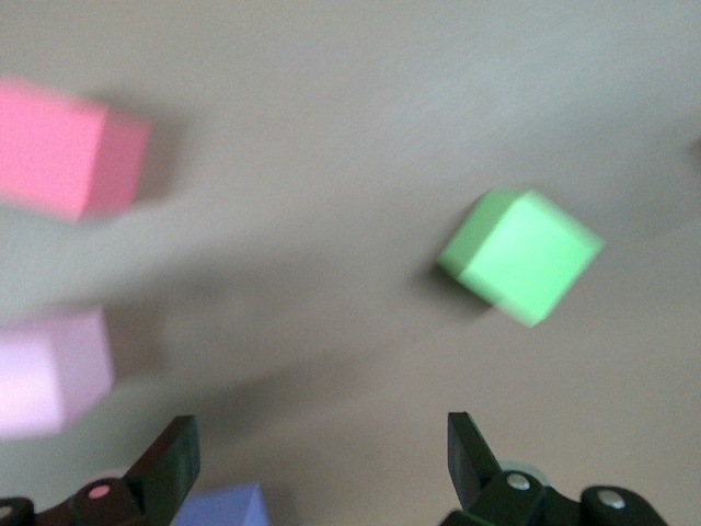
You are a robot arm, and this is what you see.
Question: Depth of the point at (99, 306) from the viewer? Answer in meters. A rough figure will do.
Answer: 0.32 m

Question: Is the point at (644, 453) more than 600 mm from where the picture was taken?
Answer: no

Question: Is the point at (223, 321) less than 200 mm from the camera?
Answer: no

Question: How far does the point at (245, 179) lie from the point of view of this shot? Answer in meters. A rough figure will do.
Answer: 0.30 m

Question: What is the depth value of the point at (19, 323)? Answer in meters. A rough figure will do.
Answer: 0.31 m

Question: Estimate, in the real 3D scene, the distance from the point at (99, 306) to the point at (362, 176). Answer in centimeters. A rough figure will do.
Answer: 22 cm

